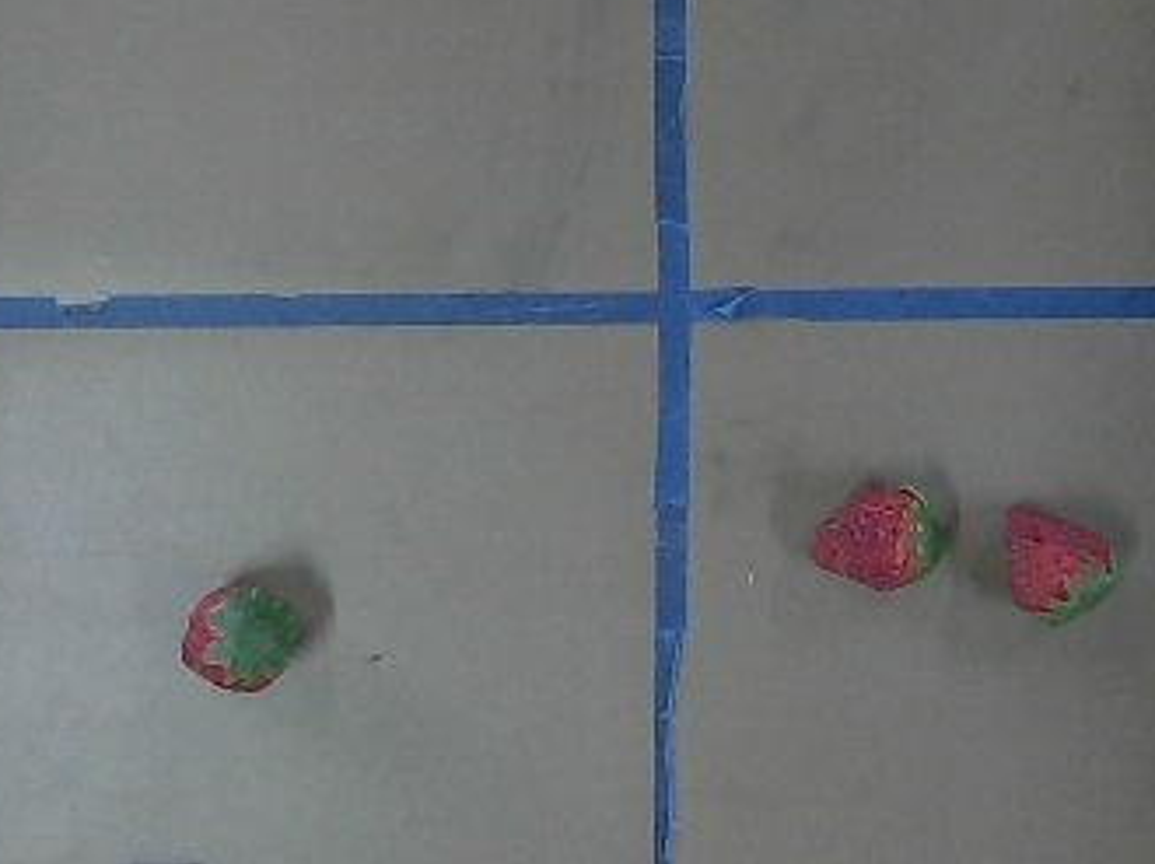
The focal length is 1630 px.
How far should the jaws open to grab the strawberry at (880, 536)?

Roughly 3.4 cm

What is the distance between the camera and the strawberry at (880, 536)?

Roughly 48.1 cm

